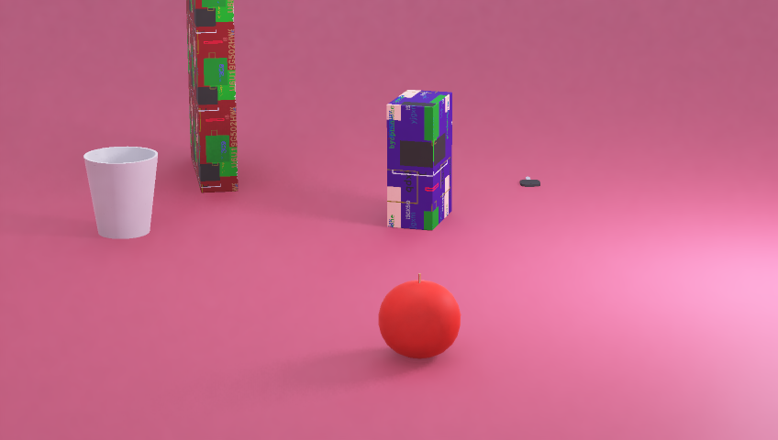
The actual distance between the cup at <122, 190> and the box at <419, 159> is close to 0.37 m.
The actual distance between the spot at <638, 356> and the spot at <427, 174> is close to 0.52 m.
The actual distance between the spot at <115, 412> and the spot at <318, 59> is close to 1.78 m.
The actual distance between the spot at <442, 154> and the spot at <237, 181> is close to 0.32 m.
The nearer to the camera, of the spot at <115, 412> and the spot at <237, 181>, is the spot at <115, 412>.
